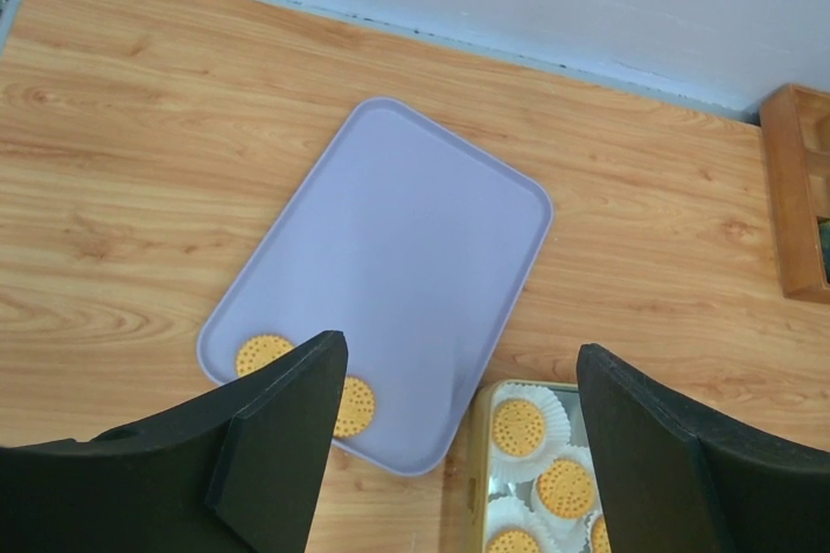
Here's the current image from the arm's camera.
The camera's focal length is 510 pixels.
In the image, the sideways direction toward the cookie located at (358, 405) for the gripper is left.
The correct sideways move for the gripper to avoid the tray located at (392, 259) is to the right.
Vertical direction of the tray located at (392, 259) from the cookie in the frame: up
